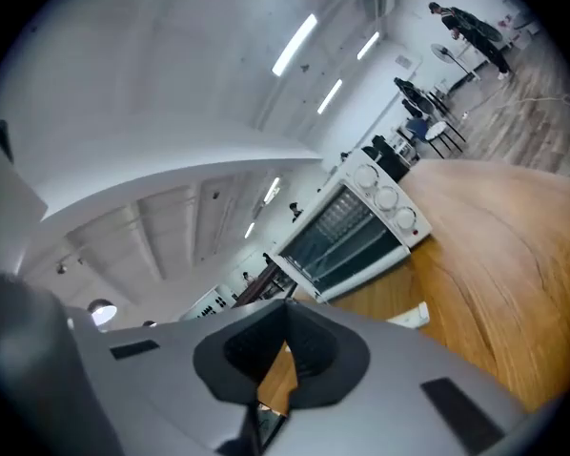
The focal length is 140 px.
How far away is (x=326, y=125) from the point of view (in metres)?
4.234

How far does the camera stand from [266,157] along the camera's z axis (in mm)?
2112

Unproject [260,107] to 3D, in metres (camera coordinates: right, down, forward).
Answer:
(-0.539, -2.695, 2.657)

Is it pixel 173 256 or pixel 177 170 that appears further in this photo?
pixel 173 256

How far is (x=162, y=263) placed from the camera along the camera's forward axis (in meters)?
3.753

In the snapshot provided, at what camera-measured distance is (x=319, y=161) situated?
15.254 ft

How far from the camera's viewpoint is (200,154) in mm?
1328

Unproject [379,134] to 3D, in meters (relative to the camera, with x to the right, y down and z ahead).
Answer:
(3.055, -3.042, 3.689)

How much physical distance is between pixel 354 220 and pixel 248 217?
5.974m

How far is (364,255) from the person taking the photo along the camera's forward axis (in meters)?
0.357

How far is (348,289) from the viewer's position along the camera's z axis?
380mm

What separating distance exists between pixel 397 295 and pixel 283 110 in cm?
433.0

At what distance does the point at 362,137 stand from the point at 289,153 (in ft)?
9.636

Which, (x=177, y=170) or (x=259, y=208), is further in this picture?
(x=259, y=208)

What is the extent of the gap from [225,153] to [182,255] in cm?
453.2

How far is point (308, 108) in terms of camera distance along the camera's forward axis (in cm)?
370.4
